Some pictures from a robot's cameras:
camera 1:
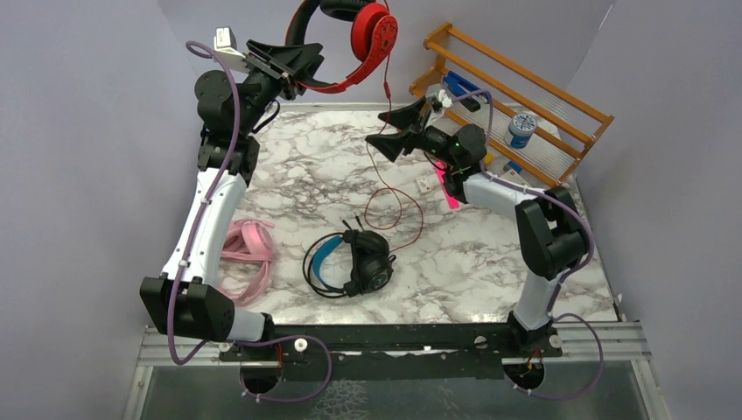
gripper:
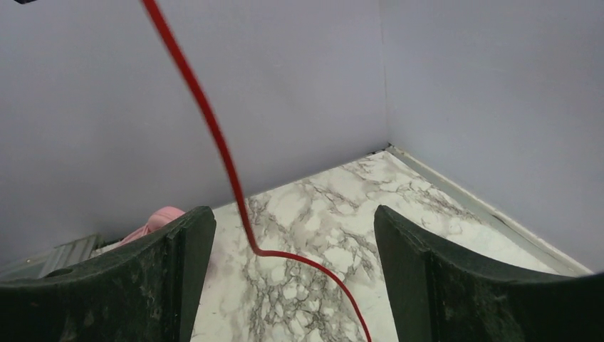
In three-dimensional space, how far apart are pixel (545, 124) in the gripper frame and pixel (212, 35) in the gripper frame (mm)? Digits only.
565
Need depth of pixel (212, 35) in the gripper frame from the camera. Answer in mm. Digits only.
589
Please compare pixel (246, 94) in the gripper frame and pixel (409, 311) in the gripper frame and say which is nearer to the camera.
pixel (409, 311) in the gripper frame
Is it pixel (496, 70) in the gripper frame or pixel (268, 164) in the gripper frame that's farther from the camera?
pixel (268, 164) in the gripper frame
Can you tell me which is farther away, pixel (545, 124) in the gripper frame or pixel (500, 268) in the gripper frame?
pixel (545, 124) in the gripper frame
